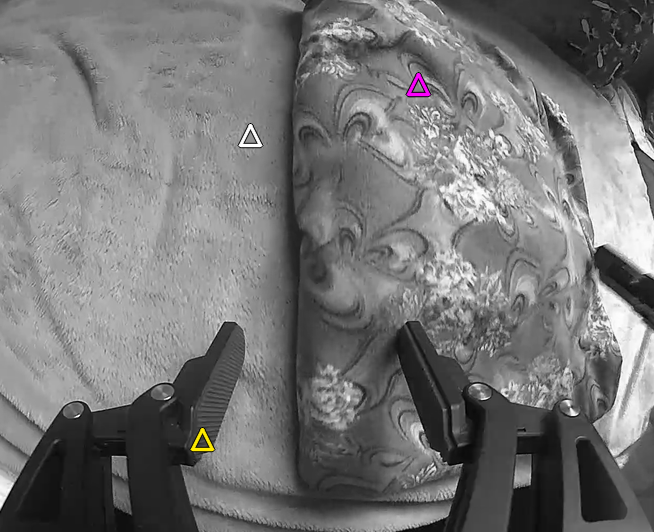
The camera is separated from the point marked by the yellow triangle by 70 millimetres.
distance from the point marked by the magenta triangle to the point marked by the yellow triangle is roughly 171 millimetres
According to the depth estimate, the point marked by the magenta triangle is 141 millimetres from the camera.
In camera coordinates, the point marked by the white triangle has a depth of 157 millimetres.
